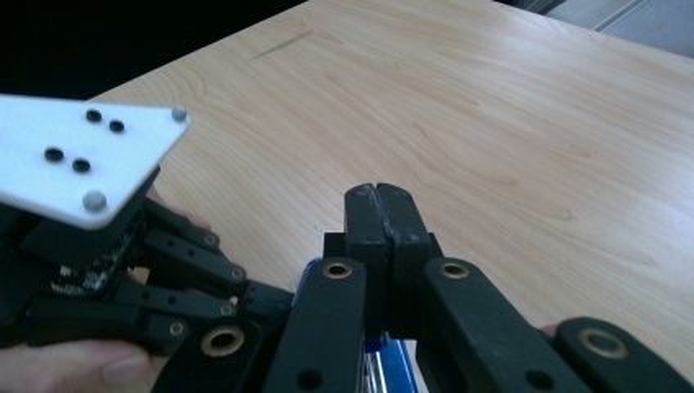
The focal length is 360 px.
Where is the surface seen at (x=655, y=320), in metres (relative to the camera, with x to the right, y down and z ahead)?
(0.167, 0.067, 0.191)

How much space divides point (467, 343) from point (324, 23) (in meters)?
0.454

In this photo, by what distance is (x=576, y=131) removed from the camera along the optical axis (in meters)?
0.286

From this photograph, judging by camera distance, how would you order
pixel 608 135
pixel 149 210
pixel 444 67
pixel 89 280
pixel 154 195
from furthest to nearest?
1. pixel 444 67
2. pixel 608 135
3. pixel 154 195
4. pixel 149 210
5. pixel 89 280

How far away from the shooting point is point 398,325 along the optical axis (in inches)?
3.05

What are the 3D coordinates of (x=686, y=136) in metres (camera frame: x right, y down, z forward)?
(0.262, -0.046, 0.273)

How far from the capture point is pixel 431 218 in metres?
0.244

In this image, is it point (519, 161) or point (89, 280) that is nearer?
point (89, 280)

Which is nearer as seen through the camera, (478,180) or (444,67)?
(478,180)

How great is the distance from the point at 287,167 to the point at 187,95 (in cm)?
16.0

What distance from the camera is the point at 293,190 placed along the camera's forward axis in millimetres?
271

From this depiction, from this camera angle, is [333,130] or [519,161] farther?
[333,130]

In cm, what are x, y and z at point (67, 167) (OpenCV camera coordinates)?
(-7.9, -0.8, 10.1)

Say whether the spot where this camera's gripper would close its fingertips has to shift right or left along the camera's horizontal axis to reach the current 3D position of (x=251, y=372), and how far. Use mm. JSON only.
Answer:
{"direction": "left", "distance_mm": 23}

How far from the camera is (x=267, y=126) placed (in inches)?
12.67

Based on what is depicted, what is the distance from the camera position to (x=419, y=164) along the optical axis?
27.8cm

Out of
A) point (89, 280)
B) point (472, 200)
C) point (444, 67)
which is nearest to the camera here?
point (89, 280)

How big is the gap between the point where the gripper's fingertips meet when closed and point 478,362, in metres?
0.066

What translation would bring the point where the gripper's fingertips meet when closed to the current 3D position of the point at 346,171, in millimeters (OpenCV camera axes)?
(-9, -26, 167)

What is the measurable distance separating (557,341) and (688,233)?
24.6cm

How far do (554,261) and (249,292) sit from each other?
0.180m

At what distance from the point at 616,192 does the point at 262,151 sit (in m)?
0.267

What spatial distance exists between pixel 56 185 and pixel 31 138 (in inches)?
0.72

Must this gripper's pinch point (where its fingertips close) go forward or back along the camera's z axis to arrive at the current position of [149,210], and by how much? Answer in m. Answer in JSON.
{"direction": "forward", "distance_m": 0.050}

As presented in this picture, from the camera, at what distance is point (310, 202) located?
263 millimetres

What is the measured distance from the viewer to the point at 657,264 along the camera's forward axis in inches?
8.30

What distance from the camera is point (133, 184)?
0.355 ft
